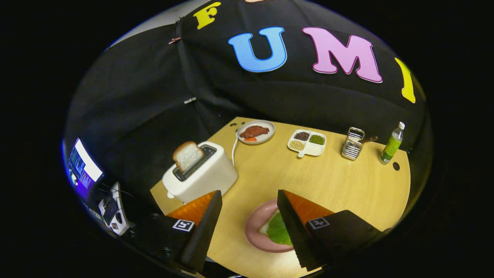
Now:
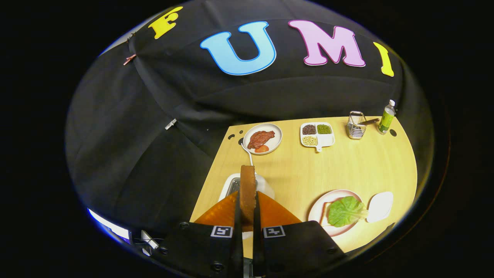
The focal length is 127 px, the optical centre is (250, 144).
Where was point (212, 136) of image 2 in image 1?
[221, 122]
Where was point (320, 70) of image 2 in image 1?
[328, 79]
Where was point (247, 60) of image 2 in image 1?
[262, 59]
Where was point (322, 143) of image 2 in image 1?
[308, 151]
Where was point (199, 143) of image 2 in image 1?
[208, 125]
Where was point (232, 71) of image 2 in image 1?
[247, 67]
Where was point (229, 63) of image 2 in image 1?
[247, 60]
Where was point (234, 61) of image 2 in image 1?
[251, 59]
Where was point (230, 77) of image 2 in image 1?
[245, 72]
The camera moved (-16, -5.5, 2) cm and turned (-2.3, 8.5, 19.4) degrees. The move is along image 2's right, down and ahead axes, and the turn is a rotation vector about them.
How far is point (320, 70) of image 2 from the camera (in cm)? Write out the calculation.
Match in image 1: (328, 79)
Lens distortion: too large to triangulate
Estimated depth ≈ 42.0 cm
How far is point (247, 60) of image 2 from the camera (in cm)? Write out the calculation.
Match in image 1: (262, 59)
Lens distortion: too large to triangulate
Estimated depth ≈ 45.2 cm
